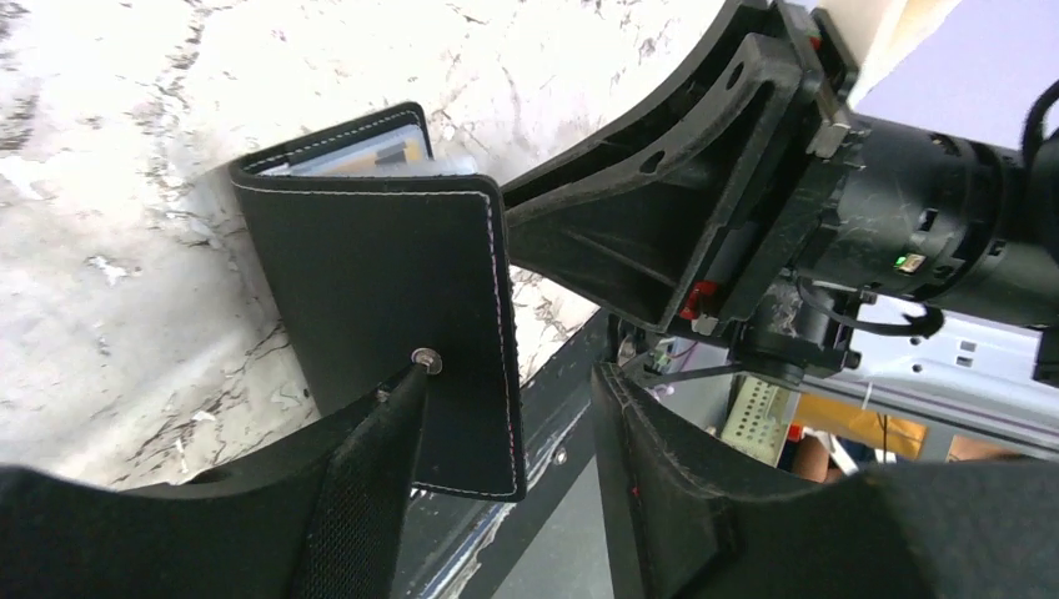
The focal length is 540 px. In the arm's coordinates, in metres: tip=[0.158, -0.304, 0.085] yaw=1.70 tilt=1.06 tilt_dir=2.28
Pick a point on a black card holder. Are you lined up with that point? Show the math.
Black card holder: at (380, 248)
Where the gripper would land if lowered straight down: (508, 373)
Error right in the picture ≈ -0.018 m
Error up in the picture ≈ 0.036 m
Picture right, in the arm's axes = (cos(yaw), sin(yaw)) = (cos(1.70), sin(1.70)) = (-0.129, 0.992)
Picture up, in the arm's axes = (-sin(yaw), cos(yaw)) = (-0.992, -0.129)
Move = error right × picture right + error up × picture up = -0.018 × (-0.129, 0.992) + 0.036 × (-0.992, -0.129) = (-0.033, -0.022) m
Target = tip + move = (0.158, -0.304) + (-0.033, -0.022) = (0.125, -0.326) m
Distance to move = √((-0.033)² + (-0.022)²) = 0.040 m
Lined up (within 0.02 m)? 0.040 ≥ 0.02, so no
